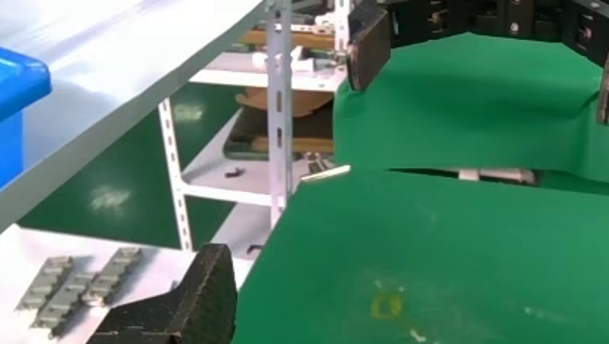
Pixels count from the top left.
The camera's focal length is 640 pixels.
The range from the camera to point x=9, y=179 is 37.5 centimetres.
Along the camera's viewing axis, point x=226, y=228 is 197.0 centimetres out.
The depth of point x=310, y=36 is 157.7 centimetres.
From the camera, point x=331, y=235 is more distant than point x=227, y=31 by 18.9 centimetres.
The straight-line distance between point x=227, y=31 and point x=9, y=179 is 29.0 centimetres.
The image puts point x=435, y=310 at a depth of 67.8 centimetres.
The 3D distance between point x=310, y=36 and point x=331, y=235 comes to 87.1 centimetres.
